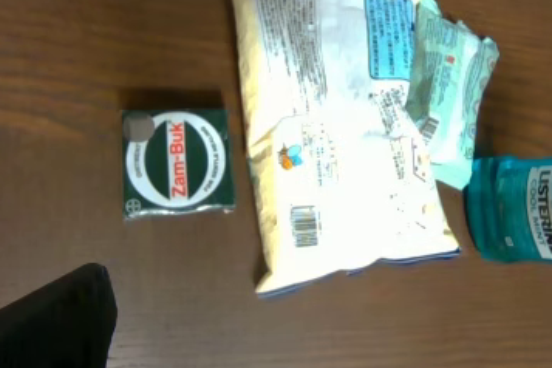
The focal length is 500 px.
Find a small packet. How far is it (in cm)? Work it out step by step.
Position in the image: (456, 59)
Endpoints: (440, 180), (459, 22)
Apparent size = sqrt((459 - 440)**2 + (180 - 22)**2) = 159 px
True size ~ 11.6 cm
Depth = focal length * true size / apparent size = 500 * 11.6 / 159 = 36.5 cm
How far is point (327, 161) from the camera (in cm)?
30.8
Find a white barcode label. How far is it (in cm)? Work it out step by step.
Position in the image: (305, 224)
Endpoints: (305, 206), (305, 246)
Apparent size = 246 - 206 = 40 px
True size ~ 2.4 cm
Depth = focal length * true size / apparent size = 500 * 2.4 / 40 = 30.0 cm
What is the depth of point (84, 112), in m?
0.301
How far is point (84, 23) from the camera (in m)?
0.309
